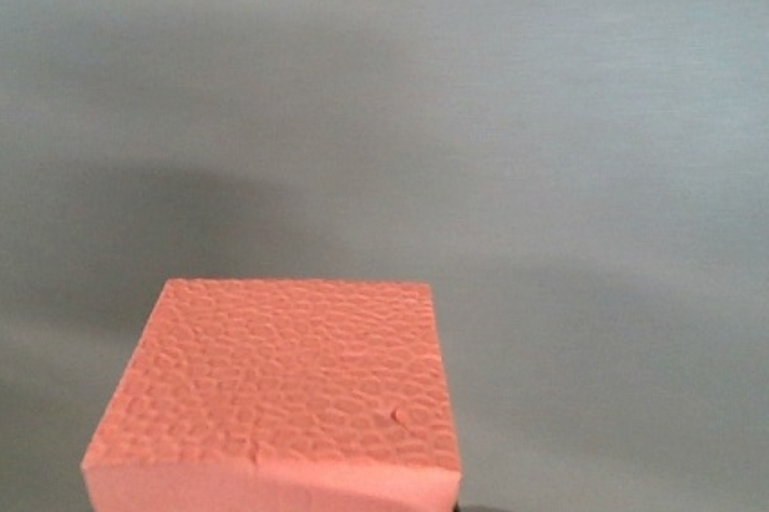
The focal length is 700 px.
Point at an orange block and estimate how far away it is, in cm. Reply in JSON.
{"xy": [272, 464], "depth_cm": 11.2}
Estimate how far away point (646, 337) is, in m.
0.286
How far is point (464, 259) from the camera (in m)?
0.285
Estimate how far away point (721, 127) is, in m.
0.264
